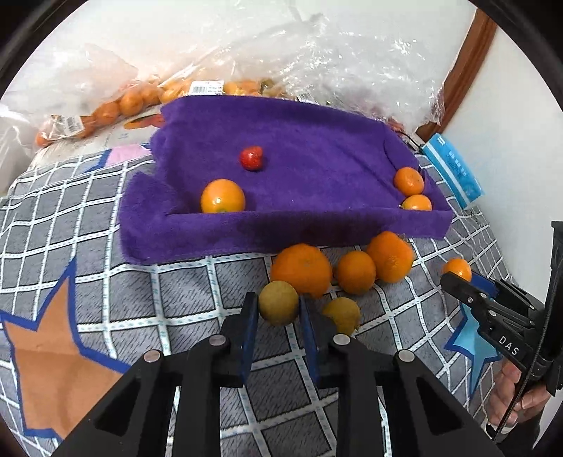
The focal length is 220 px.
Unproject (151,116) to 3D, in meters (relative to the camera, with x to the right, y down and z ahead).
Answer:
(-0.185, -0.187, 0.235)

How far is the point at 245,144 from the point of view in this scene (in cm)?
22.4

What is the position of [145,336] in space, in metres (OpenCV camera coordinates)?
(-0.082, 0.057, 0.107)

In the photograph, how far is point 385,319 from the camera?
6.06 inches

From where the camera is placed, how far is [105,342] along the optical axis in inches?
3.76

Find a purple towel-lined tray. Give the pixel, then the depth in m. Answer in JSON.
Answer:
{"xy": [317, 225], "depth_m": 0.153}

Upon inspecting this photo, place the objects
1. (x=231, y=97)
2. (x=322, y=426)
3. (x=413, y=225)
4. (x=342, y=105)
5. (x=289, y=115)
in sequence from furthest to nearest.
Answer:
(x=342, y=105)
(x=289, y=115)
(x=231, y=97)
(x=413, y=225)
(x=322, y=426)

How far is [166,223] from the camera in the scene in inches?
4.54

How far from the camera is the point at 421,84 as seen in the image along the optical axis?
1.014ft

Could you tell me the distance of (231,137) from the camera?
0.225 meters

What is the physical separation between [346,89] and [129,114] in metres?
0.341

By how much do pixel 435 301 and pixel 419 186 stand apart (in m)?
0.145

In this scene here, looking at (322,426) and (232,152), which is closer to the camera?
(322,426)

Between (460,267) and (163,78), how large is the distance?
466 mm

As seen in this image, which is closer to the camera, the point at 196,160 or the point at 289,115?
the point at 196,160

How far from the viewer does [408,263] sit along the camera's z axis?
15.5cm

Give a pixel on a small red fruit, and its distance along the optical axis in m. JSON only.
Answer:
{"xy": [251, 158], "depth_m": 0.189}

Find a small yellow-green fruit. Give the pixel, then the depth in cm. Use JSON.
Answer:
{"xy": [278, 306], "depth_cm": 10.9}

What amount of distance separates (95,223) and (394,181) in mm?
340

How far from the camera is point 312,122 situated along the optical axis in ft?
0.911
